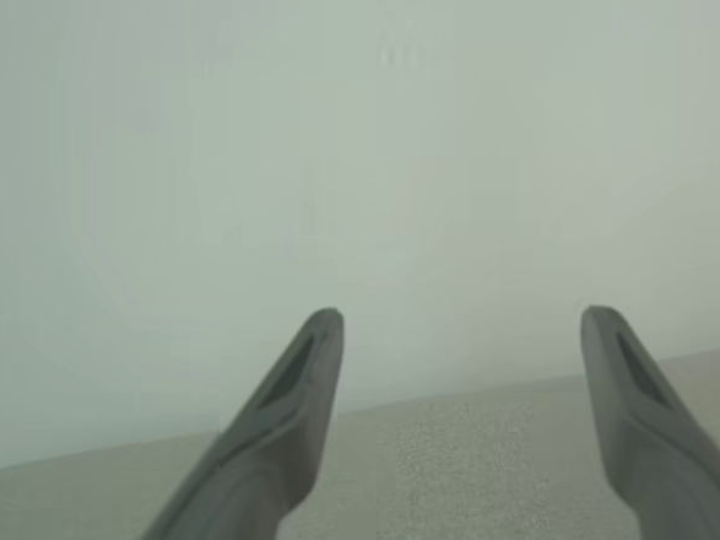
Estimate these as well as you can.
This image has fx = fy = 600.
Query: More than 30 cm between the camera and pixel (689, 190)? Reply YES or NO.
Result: YES
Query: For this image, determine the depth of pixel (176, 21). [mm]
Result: 510 mm
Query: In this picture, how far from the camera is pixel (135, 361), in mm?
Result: 581 mm
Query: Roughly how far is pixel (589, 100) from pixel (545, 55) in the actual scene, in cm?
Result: 5.7 cm
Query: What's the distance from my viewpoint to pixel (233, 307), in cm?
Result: 57.2 cm
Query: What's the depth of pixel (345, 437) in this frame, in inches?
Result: 16.1 in
